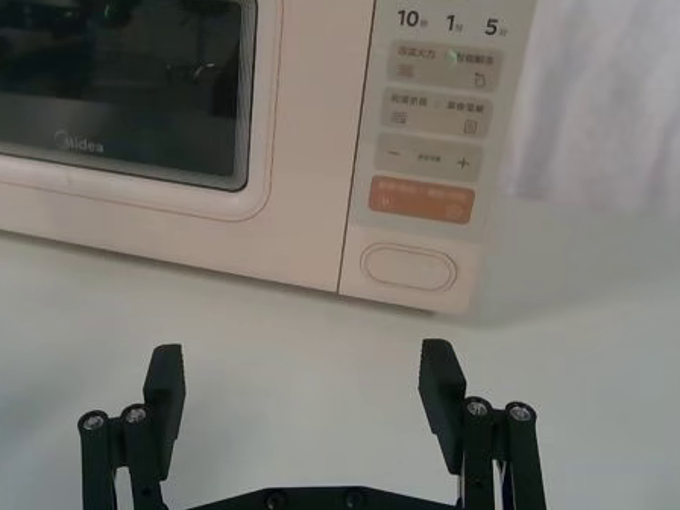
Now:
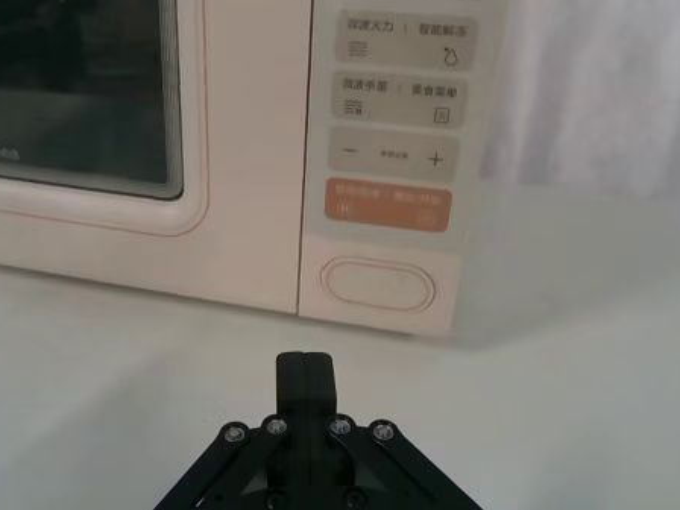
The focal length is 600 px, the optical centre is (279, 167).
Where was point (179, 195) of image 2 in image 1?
[243, 187]
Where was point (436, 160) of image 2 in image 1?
[463, 163]
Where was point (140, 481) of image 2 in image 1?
[220, 415]
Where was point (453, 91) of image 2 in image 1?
[480, 108]
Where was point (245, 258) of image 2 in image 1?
[296, 243]
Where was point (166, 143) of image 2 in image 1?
[236, 143]
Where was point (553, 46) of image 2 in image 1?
[550, 77]
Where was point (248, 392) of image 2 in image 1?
[299, 353]
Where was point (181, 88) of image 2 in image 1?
[254, 97]
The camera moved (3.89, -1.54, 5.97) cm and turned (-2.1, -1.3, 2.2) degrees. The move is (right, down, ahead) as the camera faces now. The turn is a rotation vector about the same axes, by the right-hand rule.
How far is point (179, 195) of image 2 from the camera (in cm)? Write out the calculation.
In image 1: (243, 187)
Lens distortion: small
With the camera's turn undone = (243, 187) rotated by (2.1, 1.3, -2.2) degrees = (257, 166)
Shift in x = 257 - 179 = 78 px
Pixels from centre = 257 - 279 = -22 px
Depth = (focal length * move right - pixels from centre * move ahead) / shift = (600 * 3.89 - (-22) * 5.97) / 78 = (2334 - (-131.34)) / 78 = 2465.34 / 78 = 31.6 cm
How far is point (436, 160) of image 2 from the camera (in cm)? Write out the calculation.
In image 1: (463, 163)
Lens distortion: small
With the camera's turn undone = (463, 163) rotated by (2.1, 1.3, -2.2) degrees = (478, 134)
Shift in x = 478 - 436 = 42 px
Pixels from centre = 478 - 279 = 199 px
Depth = (focal length * move right - pixels from centre * move ahead) / shift = (600 * 3.89 - 199 * 5.97) / 42 = (2334 - 1188.03) / 42 = 1145.97 / 42 = 27.3 cm
